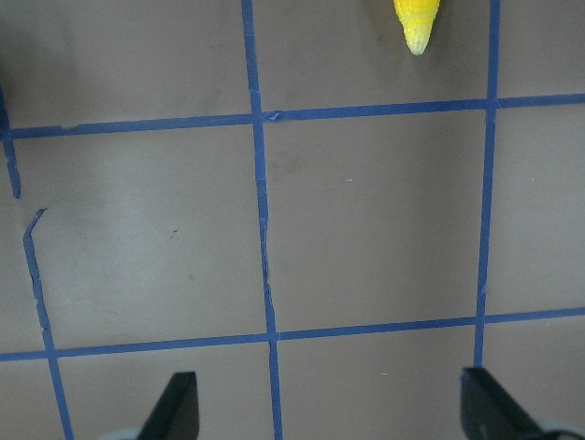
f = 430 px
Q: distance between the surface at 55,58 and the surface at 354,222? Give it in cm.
Roughly 33.0 centimeters in a straight line.
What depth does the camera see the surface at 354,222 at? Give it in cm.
Somewhere near 45.8 centimeters.
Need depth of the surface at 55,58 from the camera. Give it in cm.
Approximately 40.5 centimeters.
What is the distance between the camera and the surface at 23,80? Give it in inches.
It's about 16.1 inches away.
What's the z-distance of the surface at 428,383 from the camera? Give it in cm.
I'd say 51.1 centimeters.
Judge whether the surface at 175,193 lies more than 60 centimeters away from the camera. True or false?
False
